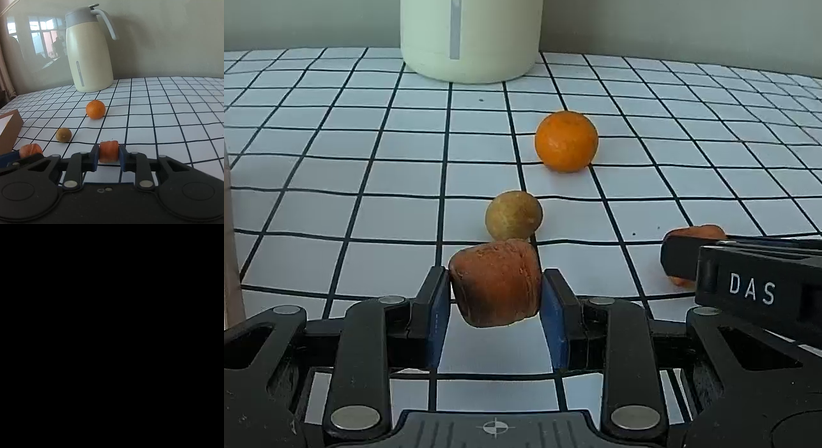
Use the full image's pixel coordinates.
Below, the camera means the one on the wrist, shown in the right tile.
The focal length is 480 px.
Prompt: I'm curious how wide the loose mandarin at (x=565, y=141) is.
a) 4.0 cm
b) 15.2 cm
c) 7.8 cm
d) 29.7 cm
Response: a

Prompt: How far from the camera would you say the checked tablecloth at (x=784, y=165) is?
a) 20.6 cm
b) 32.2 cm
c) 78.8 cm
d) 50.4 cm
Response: b

